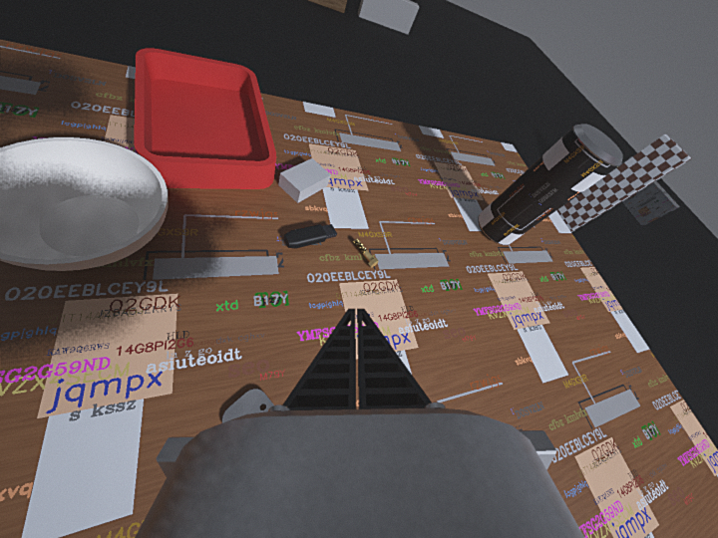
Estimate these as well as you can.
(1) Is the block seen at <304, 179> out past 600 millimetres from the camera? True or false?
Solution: False.
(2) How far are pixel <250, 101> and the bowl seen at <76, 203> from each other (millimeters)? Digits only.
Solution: 199
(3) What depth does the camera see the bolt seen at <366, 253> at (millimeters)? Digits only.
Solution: 257
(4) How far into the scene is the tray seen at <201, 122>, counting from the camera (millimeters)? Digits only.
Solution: 272
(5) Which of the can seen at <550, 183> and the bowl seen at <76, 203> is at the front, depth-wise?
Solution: bowl
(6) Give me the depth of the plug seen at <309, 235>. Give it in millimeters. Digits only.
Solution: 242
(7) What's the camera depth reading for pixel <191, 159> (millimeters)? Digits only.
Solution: 217
